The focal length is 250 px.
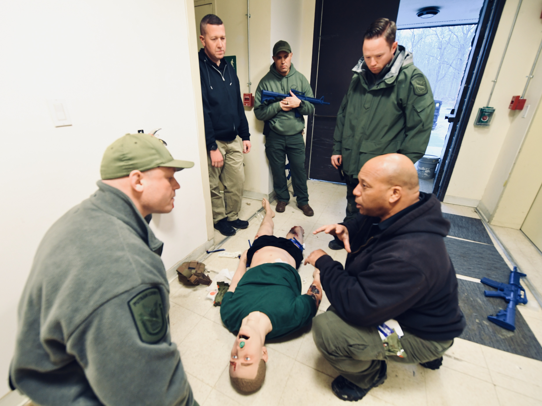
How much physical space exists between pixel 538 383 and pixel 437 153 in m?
4.14

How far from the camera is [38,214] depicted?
1.10 metres

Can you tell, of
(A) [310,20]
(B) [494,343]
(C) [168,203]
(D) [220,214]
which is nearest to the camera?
(C) [168,203]

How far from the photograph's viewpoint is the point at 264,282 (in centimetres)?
147

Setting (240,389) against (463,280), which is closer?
(240,389)

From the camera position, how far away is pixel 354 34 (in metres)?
2.99

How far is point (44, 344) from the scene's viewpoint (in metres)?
0.58

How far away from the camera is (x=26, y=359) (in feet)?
1.98

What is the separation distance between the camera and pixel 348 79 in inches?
125

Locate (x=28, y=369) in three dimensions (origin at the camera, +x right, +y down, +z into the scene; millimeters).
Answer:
(-605, 417, 621)

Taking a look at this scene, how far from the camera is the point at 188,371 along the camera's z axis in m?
1.31

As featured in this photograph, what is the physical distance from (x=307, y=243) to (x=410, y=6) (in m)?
3.54

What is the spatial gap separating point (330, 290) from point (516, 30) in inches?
122

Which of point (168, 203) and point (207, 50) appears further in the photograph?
point (207, 50)

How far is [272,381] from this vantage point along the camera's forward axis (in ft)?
4.18

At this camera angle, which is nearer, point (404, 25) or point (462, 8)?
point (462, 8)

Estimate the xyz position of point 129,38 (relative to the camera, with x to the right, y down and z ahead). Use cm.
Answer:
(-74, -87, 132)

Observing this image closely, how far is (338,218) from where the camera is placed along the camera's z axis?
2.82m

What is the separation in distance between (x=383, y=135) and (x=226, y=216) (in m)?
1.58

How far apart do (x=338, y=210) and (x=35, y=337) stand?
9.02ft

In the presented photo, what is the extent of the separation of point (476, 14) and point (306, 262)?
197 inches

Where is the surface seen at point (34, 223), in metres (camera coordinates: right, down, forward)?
(-1.04, 0.09, 1.09)

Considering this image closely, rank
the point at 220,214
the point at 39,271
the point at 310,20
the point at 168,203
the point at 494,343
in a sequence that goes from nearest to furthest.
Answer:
the point at 39,271 → the point at 168,203 → the point at 494,343 → the point at 220,214 → the point at 310,20
